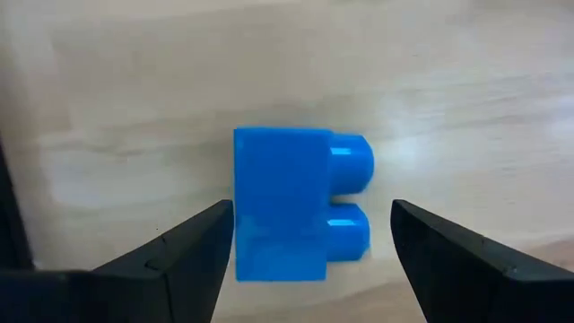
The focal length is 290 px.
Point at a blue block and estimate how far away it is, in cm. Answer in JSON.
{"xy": [300, 165], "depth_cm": 11.3}
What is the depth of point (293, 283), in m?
0.157
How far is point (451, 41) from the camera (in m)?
0.140
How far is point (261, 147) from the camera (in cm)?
11.1
